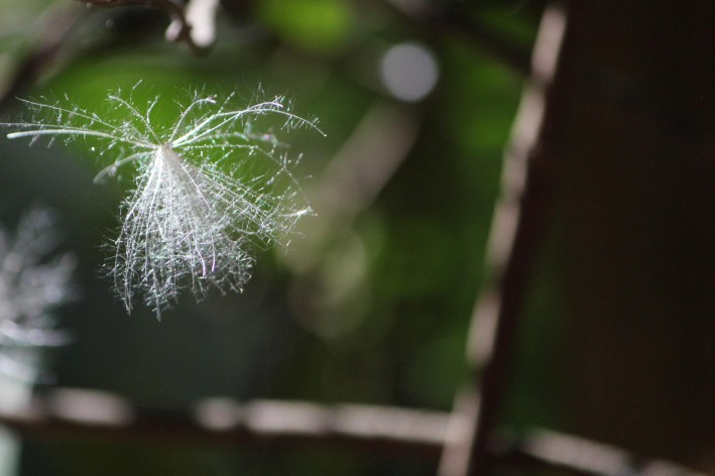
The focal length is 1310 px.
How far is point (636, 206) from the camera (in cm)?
20.4
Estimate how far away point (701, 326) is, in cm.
19.5
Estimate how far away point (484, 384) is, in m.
0.143
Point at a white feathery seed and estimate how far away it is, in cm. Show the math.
Location: (189, 189)
Edges: (10, 125), (291, 225)
Size in the image = √((291 − 10)² + (225 − 125)²) = 298 px
Real size ≈ 2.5 cm
Depth = focal length × real size / size in the image = 1310 × 2.5 / 298 = 11.0 cm
